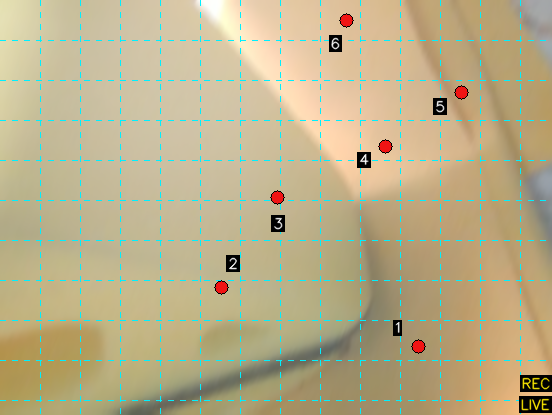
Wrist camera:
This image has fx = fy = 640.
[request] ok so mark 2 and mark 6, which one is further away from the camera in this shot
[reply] mark 6
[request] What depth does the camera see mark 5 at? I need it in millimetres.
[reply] approx. 58 mm
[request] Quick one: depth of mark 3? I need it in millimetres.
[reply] approx. 48 mm
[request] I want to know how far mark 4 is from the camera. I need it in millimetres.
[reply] approx. 61 mm
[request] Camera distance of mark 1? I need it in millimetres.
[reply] approx. 52 mm
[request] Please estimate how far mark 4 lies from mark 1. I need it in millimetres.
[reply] approx. 19 mm
